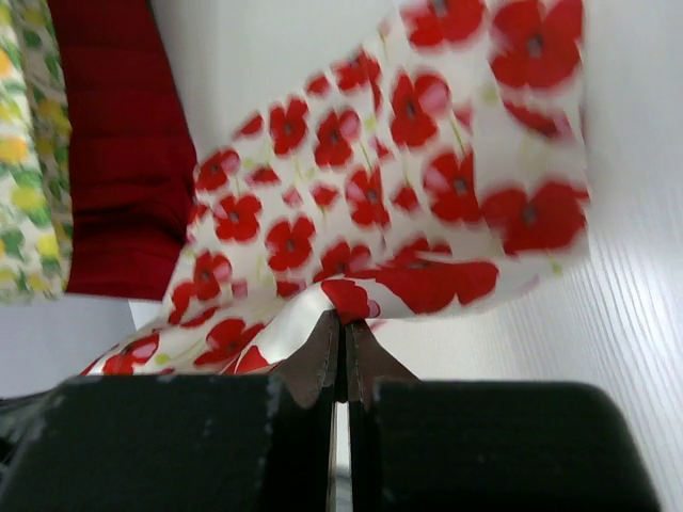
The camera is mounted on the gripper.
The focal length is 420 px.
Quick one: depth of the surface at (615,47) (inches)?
9.9 inches
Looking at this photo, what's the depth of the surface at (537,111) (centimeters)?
26.1 centimeters
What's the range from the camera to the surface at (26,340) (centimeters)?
71.9 centimeters
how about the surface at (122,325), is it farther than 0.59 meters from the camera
yes
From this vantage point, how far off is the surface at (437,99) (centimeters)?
29.6 centimeters
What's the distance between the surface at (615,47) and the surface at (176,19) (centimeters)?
51.2 centimeters
